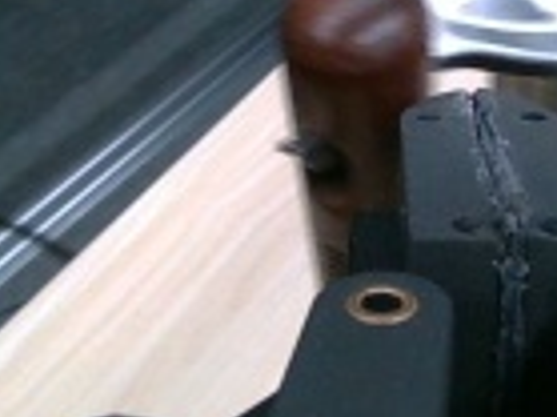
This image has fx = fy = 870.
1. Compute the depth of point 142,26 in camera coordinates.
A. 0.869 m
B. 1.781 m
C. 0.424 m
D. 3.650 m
B. 1.781 m
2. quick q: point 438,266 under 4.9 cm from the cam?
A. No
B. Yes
A. No
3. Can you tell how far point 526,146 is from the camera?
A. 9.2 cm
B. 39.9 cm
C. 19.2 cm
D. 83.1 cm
A. 9.2 cm
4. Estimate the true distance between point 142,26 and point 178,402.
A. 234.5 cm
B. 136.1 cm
B. 136.1 cm
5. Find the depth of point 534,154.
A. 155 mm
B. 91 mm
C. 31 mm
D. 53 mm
B. 91 mm
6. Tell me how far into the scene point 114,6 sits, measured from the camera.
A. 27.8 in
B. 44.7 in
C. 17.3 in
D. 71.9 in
D. 71.9 in
